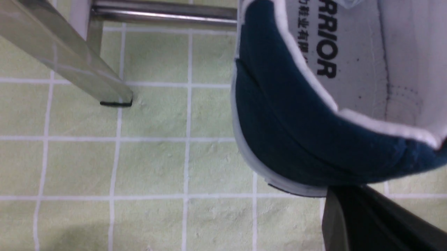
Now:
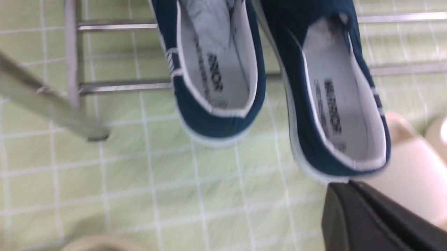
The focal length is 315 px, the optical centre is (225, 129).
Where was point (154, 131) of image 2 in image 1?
[202, 105]
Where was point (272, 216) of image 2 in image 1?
out of view
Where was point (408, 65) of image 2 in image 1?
out of view
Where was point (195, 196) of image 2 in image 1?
[251, 217]
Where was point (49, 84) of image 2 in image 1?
[57, 11]
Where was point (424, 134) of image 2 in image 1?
out of view
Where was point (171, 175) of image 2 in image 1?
[218, 178]
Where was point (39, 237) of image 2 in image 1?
[10, 240]
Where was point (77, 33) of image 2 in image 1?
out of view
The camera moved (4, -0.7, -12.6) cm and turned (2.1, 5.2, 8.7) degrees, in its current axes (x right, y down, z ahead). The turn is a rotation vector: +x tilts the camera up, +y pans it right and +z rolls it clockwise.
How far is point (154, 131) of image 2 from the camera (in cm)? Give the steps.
In image 1: (202, 105)
Lens distortion: small
Without the rotation = (202, 105) rotated by (-2.1, -5.2, -8.7) degrees = (171, 122)
Parallax in x = 171 - 154 = 17 px
Pixels from centre = 171 - 225 = -54 px
Depth = (focal length * move right - pixels from centre * move ahead) / parallax = (315 * 4 - (-54) * (-12.6)) / 17 = (1260 - 680.4) / 17 = 579.6 / 17 = 34.1 cm
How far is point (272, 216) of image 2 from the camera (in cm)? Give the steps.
In image 1: out of view, so can't triangulate
Depth by eye ≈ 34.9 cm
